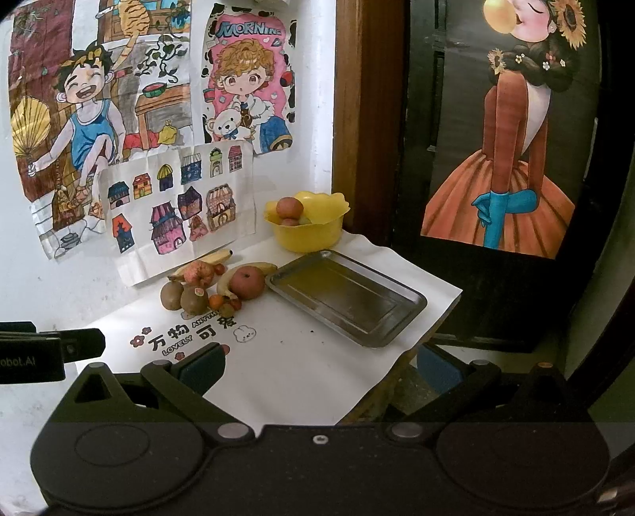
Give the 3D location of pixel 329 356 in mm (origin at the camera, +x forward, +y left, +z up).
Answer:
(490, -16, -139)

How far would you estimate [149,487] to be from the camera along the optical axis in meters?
0.03

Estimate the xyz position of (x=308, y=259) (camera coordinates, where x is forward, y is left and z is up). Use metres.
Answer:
(0.707, 0.029, 0.033)

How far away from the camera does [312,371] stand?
46.3 centimetres

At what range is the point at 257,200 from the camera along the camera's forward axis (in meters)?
0.74

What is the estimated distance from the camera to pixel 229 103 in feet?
1.83

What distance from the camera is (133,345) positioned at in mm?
477

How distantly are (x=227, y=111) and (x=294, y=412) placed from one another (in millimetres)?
610

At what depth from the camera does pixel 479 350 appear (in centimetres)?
125.5

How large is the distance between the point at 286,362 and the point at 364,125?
60.3cm

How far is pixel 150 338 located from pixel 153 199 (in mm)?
281

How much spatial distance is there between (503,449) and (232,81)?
0.71 meters

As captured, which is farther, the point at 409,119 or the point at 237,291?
the point at 409,119

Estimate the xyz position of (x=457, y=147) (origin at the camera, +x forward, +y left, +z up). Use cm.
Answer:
(80.4, -43.2, 39.9)

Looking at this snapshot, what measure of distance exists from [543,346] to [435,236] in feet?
3.19

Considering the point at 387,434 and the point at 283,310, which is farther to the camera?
the point at 283,310

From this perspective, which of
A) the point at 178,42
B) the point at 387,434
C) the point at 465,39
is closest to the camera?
the point at 387,434

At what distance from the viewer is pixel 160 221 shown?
563mm

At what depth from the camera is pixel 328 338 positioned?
0.52 metres

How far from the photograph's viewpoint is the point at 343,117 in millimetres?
697

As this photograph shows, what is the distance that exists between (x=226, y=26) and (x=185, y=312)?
0.62m

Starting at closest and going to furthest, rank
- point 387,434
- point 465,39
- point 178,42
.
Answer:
point 387,434, point 178,42, point 465,39

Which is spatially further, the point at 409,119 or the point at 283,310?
the point at 409,119
